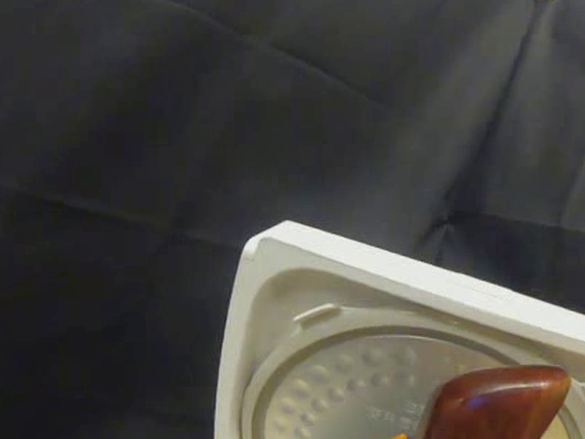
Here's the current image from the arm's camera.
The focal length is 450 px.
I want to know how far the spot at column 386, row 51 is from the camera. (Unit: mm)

848 mm.

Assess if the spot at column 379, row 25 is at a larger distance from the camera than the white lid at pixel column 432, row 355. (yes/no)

Yes.

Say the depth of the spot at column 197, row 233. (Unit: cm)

78.7 cm.

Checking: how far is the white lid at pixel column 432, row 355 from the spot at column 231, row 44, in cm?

76.5 cm.

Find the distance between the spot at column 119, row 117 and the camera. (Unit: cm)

72.8 cm.

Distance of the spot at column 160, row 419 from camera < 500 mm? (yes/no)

No.

